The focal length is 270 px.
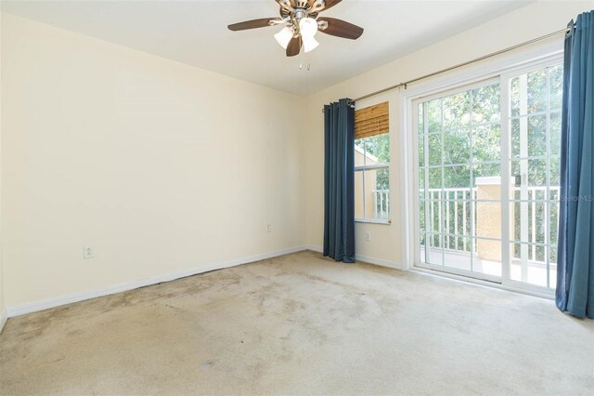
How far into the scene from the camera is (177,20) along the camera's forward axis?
2422 mm

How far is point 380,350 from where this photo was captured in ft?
5.43

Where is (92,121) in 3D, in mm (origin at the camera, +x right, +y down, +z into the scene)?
(-1974, -738, 2641)

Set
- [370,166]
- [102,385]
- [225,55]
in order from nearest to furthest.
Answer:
[102,385] < [225,55] < [370,166]

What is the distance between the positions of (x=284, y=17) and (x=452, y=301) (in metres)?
2.60

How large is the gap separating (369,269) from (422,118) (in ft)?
6.27

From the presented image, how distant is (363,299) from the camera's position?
243cm

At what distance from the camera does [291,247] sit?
14.3 feet

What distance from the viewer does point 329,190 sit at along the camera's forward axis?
3945 millimetres

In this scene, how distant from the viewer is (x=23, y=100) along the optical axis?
91.8 inches

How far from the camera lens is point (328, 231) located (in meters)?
3.96

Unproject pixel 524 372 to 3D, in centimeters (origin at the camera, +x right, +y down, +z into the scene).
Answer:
(120, 91, 144)

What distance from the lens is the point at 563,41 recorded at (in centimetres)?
215

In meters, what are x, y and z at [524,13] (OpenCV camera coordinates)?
(1.94, -1.57, 2.33)

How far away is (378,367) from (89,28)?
3541mm

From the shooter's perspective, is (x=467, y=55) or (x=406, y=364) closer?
(x=406, y=364)

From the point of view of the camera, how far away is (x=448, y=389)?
1321 mm

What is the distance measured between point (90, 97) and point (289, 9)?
6.96 ft

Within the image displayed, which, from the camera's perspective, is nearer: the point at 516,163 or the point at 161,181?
the point at 516,163

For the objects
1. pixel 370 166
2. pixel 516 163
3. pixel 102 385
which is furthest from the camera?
pixel 370 166

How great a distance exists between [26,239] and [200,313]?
1.64 metres

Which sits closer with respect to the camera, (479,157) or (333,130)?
(479,157)

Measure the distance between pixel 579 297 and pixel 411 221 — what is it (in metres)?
1.52
